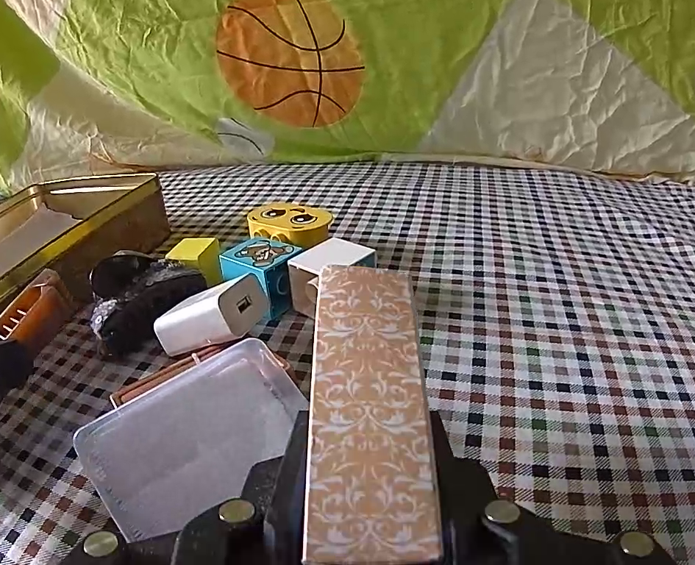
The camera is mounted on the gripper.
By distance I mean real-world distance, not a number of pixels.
Q1. So how far is the spot at (637, 553) from the spot at (377, 308)? No need to be exact. Spell it out.
A1. Eight centimetres.

Q2. Nearer to camera: the spot at (13, 526), or the spot at (637, 553)?
A2. The spot at (637, 553).

Q3. Distance between the spot at (401, 353) and the spot at (13, 526) please
No need to be exact. Spell it out.
A3. Seventeen centimetres.

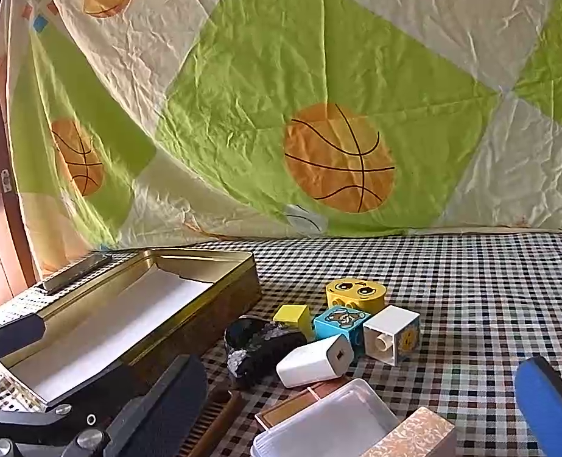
Q4. So how far is the spot at (139, 216) from the spot at (201, 313)? No need to be exact. Spell it out.
A4. Forty centimetres.

Q5. Nearer to camera: the spot at (201, 313), or the spot at (139, 216)?
A5. The spot at (201, 313).

Q6. Distance between the spot at (59, 293) and the spot at (361, 92) please
No need to be exact. Spell it out.
A6. Fifty-seven centimetres.

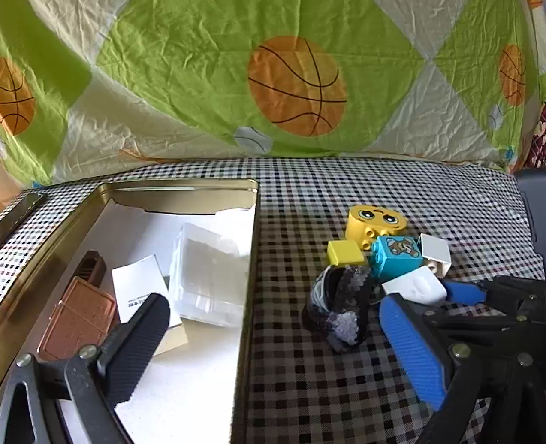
Q7. So how far is the spot at (346, 23) from the spot at (186, 406)? No need to be exact. Spell it out.
A7. Forty-seven centimetres.

Q8. Nearer to camera: the spot at (186, 406), or the spot at (346, 23)?
A8. The spot at (186, 406).

Q9. Distance between the spot at (198, 118) and the spot at (189, 183) please
No need to be exact. Spell it out.
A9. Fifteen centimetres.

